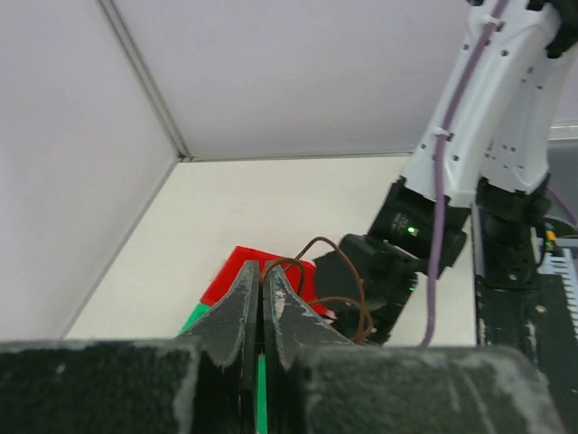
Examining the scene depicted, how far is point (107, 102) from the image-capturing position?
0.844 metres

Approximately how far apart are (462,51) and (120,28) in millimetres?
777

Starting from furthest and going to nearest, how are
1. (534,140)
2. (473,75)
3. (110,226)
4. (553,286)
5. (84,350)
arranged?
(110,226) > (553,286) > (534,140) > (473,75) > (84,350)

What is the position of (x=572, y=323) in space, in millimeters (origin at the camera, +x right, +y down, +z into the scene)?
(377, 142, 538)

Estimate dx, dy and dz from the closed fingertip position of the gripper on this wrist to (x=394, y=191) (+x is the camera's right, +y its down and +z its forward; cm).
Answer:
(11.6, -4.5, 25.3)

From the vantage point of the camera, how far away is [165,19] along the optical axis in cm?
82.9

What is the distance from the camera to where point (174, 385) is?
3.1 centimetres

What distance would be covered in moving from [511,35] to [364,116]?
1.849ft

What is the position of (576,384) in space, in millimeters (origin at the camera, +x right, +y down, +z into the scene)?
(346, 203, 487)

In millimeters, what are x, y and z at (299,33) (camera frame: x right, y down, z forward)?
(20, -370, 790)

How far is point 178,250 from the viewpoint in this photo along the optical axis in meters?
0.808

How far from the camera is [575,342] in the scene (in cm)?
52.1

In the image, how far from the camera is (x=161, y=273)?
0.772 m

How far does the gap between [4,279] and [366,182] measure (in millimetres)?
693

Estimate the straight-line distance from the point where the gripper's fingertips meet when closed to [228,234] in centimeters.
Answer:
66.7

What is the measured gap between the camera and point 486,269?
2.010 ft

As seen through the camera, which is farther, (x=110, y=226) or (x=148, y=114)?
(x=148, y=114)

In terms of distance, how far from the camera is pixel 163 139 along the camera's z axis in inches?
40.75

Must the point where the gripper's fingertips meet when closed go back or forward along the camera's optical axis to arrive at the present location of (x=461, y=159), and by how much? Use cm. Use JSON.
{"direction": "forward", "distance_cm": 21.4}

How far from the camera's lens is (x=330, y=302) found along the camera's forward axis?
1.147 ft

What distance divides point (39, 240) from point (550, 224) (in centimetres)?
88.7

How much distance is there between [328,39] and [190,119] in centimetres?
42.3

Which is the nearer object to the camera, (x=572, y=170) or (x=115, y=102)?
(x=572, y=170)

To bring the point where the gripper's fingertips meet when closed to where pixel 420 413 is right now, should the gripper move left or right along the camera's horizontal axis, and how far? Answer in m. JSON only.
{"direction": "right", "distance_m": 0.021}

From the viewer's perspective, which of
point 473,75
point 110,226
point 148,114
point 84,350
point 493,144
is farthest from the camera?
point 148,114

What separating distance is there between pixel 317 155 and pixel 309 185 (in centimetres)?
15.9

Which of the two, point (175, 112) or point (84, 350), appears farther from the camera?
point (175, 112)
